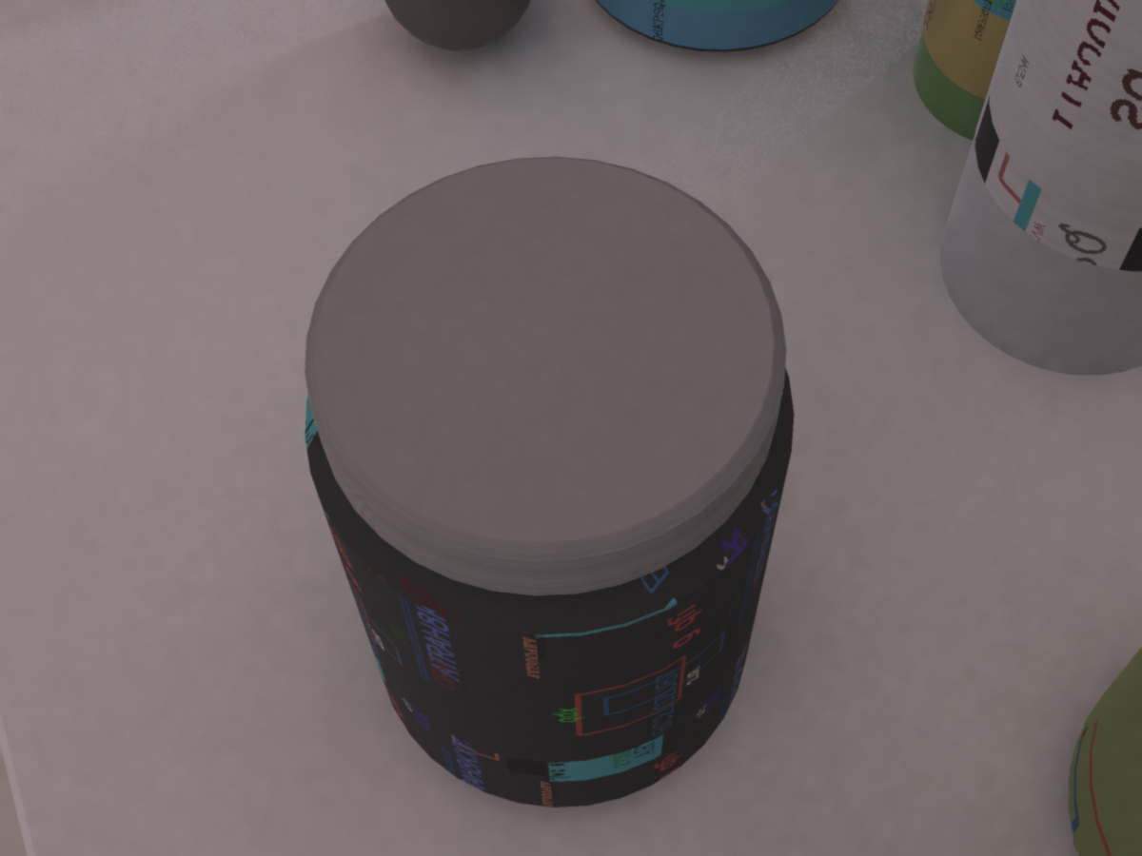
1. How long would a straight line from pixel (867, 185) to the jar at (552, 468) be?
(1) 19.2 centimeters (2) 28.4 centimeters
1
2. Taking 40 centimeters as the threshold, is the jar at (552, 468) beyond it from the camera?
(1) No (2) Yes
1
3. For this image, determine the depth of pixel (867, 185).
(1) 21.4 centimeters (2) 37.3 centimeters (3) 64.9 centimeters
2
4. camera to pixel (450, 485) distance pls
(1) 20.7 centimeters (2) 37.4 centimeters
1
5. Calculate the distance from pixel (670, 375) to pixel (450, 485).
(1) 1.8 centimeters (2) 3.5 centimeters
2
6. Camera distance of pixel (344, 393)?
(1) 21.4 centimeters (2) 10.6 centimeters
1
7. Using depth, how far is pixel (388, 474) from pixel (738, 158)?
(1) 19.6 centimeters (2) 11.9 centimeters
1
